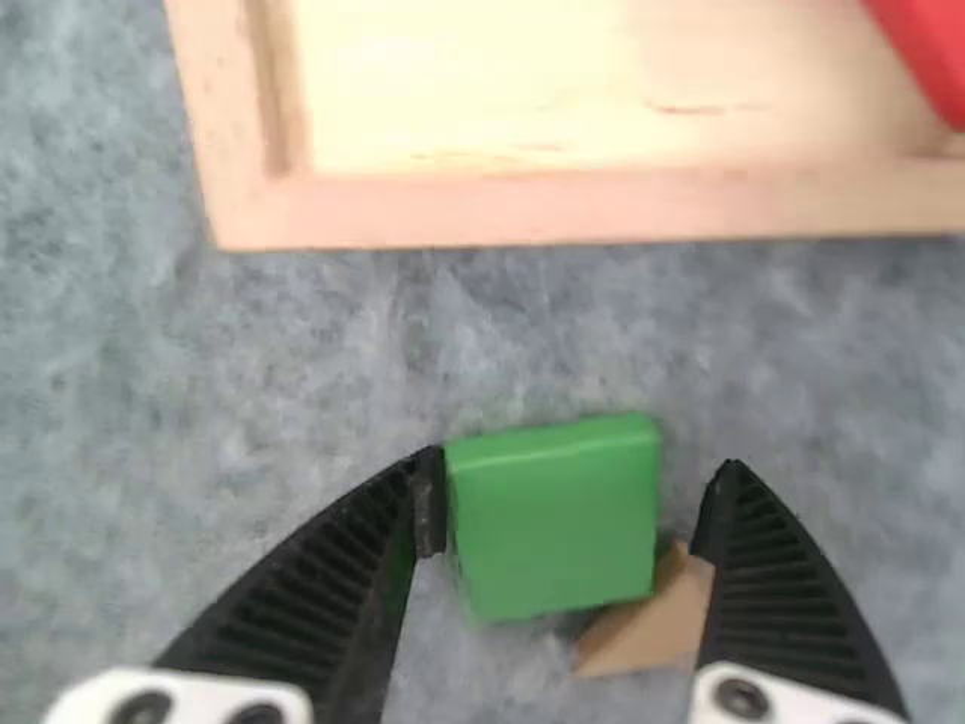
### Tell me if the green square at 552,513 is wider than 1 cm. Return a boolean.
true

